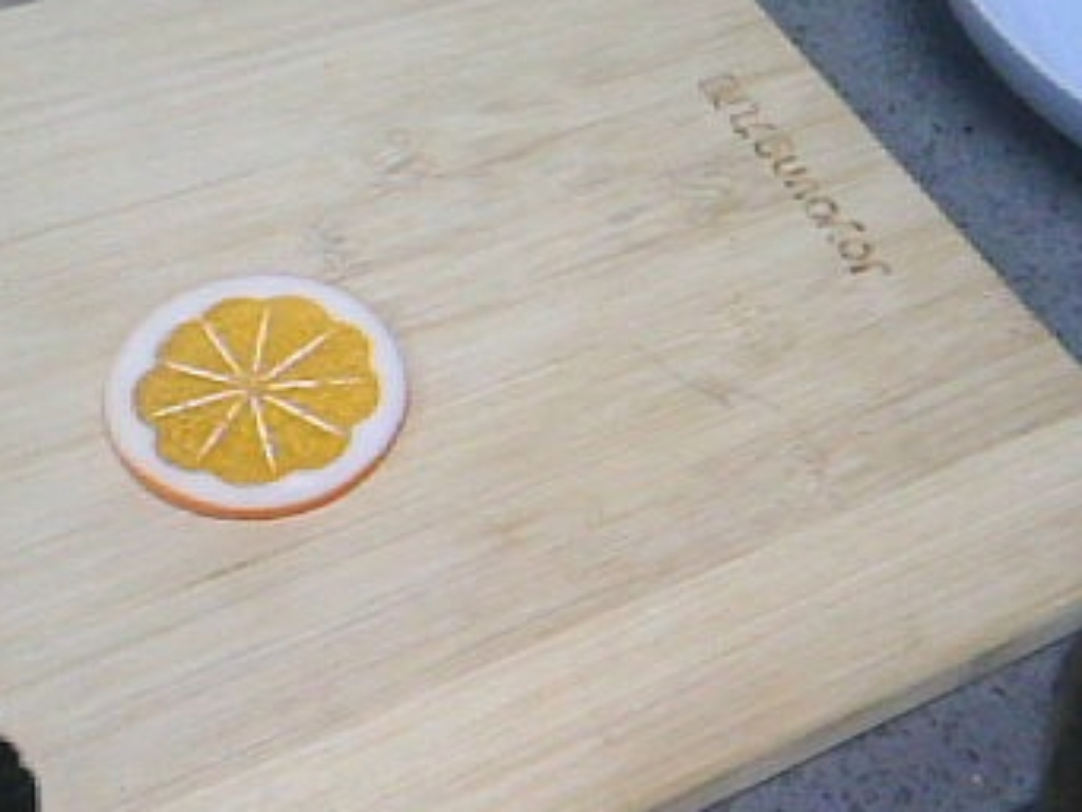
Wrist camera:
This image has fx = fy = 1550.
Width of the thin orange slice please. Answer: approximately 2.2 in
